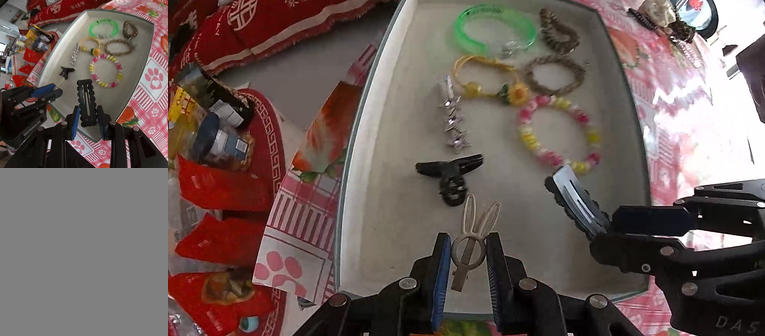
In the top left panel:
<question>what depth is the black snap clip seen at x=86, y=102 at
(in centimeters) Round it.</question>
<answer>About 13 centimeters</answer>
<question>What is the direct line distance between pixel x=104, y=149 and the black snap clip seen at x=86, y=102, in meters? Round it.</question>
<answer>About 0.13 meters</answer>
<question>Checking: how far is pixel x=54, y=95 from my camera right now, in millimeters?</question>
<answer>About 148 millimeters</answer>
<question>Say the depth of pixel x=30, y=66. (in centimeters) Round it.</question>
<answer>About 37 centimeters</answer>
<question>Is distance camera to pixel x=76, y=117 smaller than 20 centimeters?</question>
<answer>Yes</answer>
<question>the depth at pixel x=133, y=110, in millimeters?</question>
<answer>About 125 millimeters</answer>
